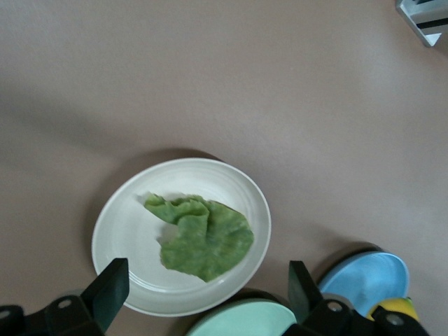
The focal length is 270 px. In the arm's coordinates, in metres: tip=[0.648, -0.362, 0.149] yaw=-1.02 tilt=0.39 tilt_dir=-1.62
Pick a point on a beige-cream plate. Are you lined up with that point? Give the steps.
Beige-cream plate: at (119, 218)
Spot straight below the gripper: (173, 192)
Offset right in the image ~ -0.058 m
Offset up in the image ~ -0.017 m
Image right, in the arm's axes = (cos(yaw), sin(yaw)) = (cos(-1.02), sin(-1.02)) = (0.523, -0.852)
Image up, in the arm's axes = (-sin(yaw), cos(yaw)) = (0.852, 0.523)
Move = offset right * image right + offset up * image up = -0.058 * (0.523, -0.852) + (-0.017) * (0.852, 0.523) = (-0.045, 0.041) m
New position = tip + move = (0.648, -0.362) + (-0.045, 0.041) = (0.603, -0.321) m
Distance to move = sqrt((-0.045)**2 + 0.041**2) = 0.061 m
Lined up (within 0.02 m)? 0.061 >= 0.02, so no
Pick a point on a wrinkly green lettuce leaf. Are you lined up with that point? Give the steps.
Wrinkly green lettuce leaf: at (207, 239)
Spot straight below the gripper: (173, 192)
Offset right in the image ~ 0.032 m
Offset up in the image ~ -0.060 m
Image right, in the arm's axes = (cos(yaw), sin(yaw)) = (cos(-1.02), sin(-1.02)) = (0.523, -0.852)
Image up, in the arm's axes = (-sin(yaw), cos(yaw)) = (0.852, 0.523)
Move = offset right * image right + offset up * image up = 0.032 * (0.523, -0.852) + (-0.060) * (0.852, 0.523) = (-0.034, -0.059) m
New position = tip + move = (0.648, -0.362) + (-0.034, -0.059) = (0.614, -0.421) m
Distance to move = sqrt((-0.034)**2 + (-0.059)**2) = 0.068 m
Lined up (within 0.02 m)? 0.068 >= 0.02, so no
